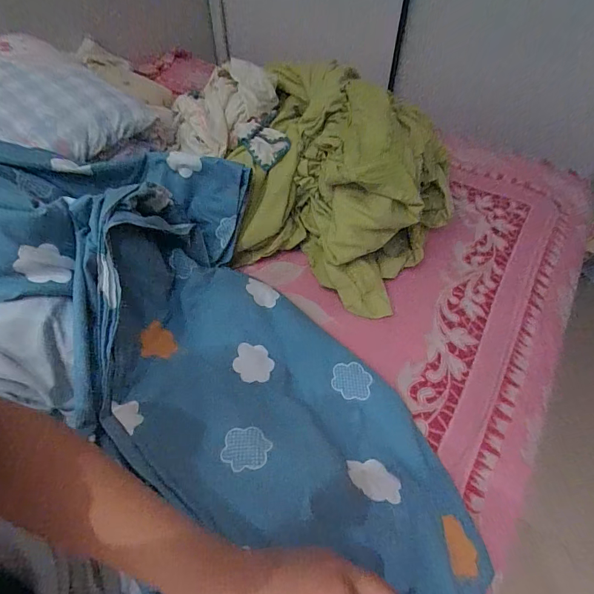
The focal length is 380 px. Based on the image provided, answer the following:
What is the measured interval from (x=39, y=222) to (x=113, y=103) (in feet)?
1.029

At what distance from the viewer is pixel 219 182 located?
69.2cm

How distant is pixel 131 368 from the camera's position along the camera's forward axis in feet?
1.645

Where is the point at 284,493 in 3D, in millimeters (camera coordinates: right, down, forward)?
(-12, 193, 376)

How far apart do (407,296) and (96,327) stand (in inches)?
20.11

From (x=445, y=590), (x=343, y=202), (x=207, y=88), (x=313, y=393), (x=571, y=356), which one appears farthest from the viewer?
(x=571, y=356)

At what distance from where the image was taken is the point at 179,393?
506mm

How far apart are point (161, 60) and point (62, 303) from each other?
1346 mm

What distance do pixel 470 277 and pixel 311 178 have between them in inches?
14.21

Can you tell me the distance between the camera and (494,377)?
2.041ft

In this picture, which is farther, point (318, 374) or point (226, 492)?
point (318, 374)

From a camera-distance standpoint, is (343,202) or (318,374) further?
(343,202)

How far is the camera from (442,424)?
569 mm

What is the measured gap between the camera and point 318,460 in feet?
1.381

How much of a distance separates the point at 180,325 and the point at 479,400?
481 millimetres

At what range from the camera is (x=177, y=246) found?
0.643 metres

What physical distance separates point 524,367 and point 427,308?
0.182m

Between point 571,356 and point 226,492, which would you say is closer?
point 226,492

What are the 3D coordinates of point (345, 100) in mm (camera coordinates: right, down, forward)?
(84, -342, 668)

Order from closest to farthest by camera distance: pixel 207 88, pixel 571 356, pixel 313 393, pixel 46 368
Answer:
pixel 46 368 → pixel 313 393 → pixel 207 88 → pixel 571 356

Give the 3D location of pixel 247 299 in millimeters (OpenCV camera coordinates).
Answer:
(-85, 4, 660)

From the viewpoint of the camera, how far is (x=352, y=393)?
556 millimetres

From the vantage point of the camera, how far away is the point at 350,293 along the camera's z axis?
27.45 inches
